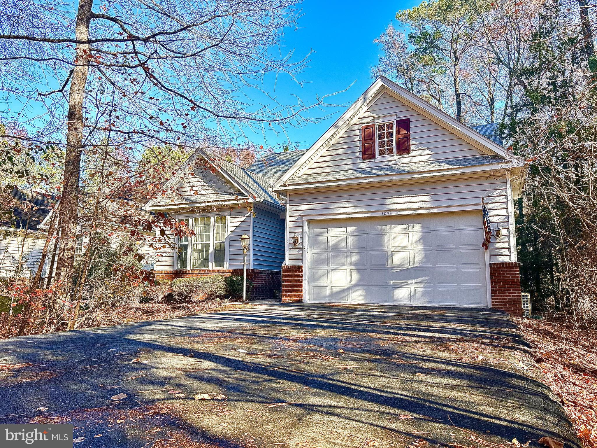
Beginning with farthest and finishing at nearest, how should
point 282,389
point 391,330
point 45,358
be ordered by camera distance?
1. point 391,330
2. point 45,358
3. point 282,389

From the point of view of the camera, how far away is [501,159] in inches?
381

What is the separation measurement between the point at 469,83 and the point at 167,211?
19.5m

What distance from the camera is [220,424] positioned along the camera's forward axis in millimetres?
2328

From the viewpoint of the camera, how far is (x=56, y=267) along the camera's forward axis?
734 centimetres

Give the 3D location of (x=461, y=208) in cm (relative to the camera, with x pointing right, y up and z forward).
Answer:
(401, 39, 1001)

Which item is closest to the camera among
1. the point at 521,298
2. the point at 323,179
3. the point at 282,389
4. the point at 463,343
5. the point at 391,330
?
the point at 282,389

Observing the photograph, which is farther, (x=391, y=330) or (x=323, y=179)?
(x=323, y=179)

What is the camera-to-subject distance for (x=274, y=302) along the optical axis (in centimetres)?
1190

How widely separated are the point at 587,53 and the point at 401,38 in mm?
17454

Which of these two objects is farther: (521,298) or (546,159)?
(521,298)

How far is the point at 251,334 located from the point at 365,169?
687cm

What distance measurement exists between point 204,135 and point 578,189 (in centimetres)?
670

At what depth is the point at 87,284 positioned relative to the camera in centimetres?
796

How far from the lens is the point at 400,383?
326 centimetres

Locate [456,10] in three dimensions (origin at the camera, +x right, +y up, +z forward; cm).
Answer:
(879, 1186, 2253)

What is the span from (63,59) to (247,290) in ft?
30.1

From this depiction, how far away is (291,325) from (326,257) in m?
4.99

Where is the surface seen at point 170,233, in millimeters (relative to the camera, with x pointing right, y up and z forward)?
(-4770, -352, 15055)

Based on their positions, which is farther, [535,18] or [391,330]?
[535,18]

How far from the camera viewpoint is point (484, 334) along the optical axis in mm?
5641

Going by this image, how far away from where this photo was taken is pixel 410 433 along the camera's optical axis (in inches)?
88.1

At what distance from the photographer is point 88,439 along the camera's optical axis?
2.11 m
